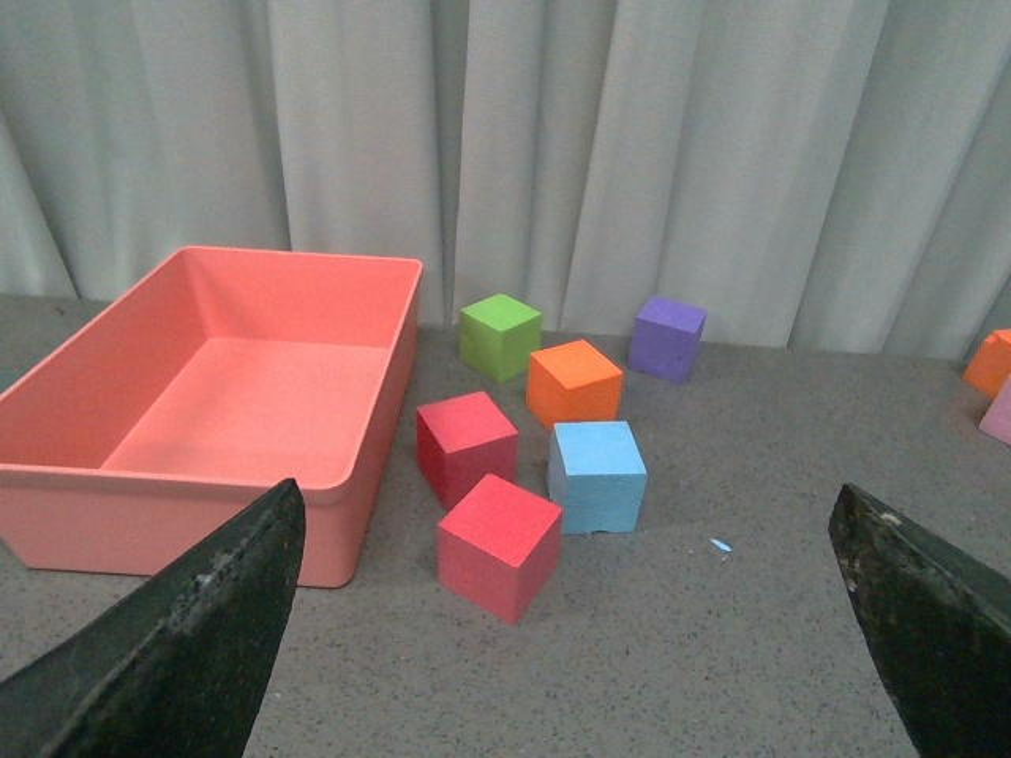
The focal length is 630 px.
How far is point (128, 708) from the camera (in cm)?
6.0
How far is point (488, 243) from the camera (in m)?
0.668
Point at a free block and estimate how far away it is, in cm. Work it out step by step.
Location: (499, 537)
Edges: (466, 597), (528, 492)
Size in pixels = sqrt((528 - 466)^2 + (597 - 492)^2) = 122 px
Real size: about 7.9 cm
Depth = focal length * real size / size in pixels = 630 * 7.9 / 122 = 40.8 cm
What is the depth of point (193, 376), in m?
0.617
